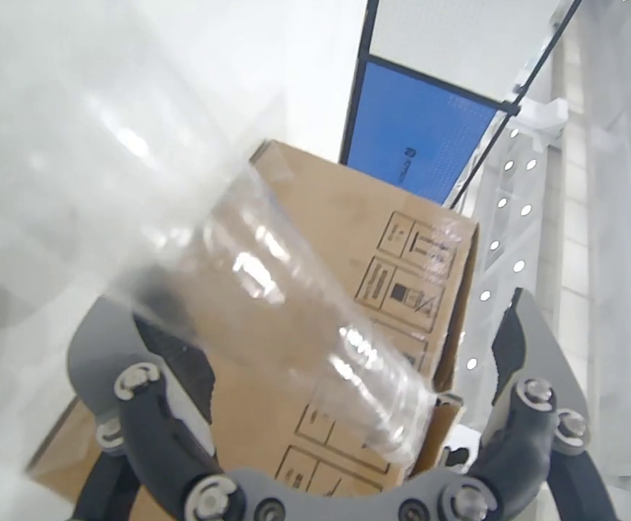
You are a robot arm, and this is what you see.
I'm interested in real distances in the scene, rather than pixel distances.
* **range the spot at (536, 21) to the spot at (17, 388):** 239.4cm
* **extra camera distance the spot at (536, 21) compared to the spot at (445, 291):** 148.3cm
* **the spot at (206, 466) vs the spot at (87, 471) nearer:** the spot at (206, 466)
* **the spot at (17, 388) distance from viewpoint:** 13.4cm
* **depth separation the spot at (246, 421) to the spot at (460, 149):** 223.9cm
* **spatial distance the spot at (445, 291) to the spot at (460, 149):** 254.2cm
